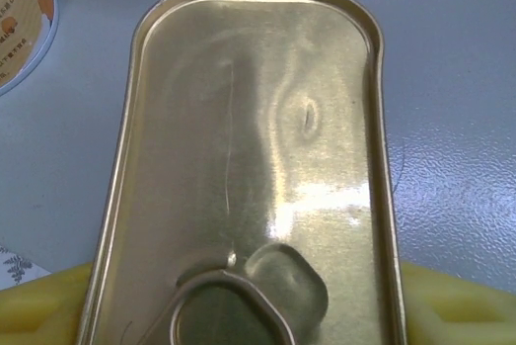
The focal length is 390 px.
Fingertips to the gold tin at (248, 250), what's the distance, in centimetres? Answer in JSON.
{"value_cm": 2.7}
